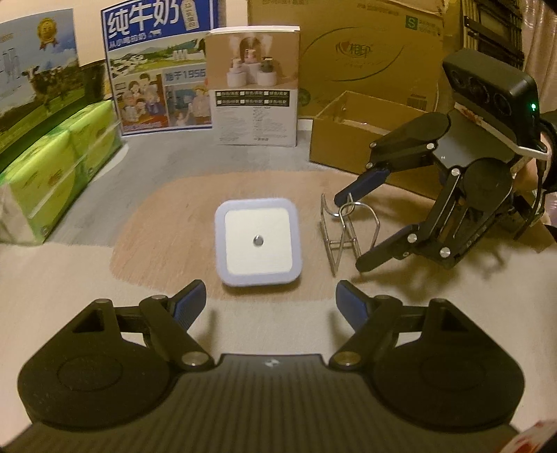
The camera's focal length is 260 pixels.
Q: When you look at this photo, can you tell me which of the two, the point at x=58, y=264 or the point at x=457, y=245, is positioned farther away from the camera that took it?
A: the point at x=58, y=264
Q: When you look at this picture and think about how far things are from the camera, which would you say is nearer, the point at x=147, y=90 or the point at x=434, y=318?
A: the point at x=434, y=318
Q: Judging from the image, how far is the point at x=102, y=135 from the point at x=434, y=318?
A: 456mm
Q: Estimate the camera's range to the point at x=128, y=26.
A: 303mm
